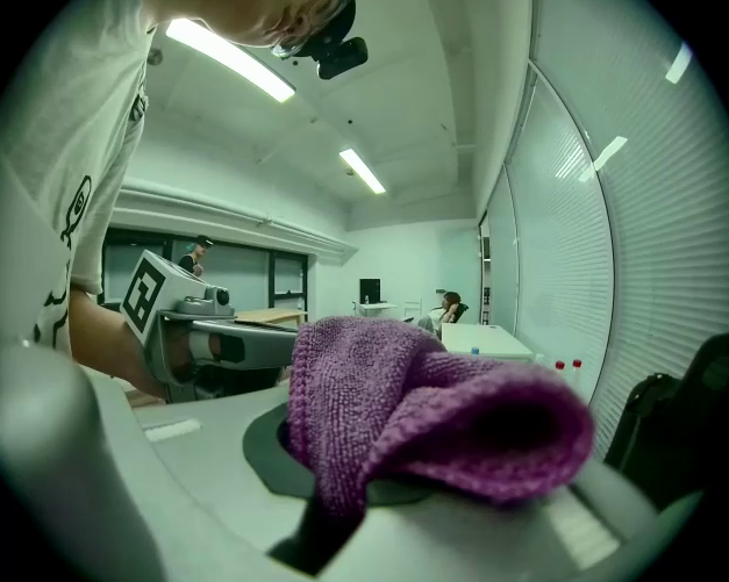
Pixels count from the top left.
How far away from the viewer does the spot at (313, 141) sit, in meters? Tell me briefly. 2.20 m or so.
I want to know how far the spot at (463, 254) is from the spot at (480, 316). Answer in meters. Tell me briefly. Somewhere around 1.29 m.
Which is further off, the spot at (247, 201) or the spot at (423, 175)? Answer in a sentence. The spot at (423, 175) lies farther out.
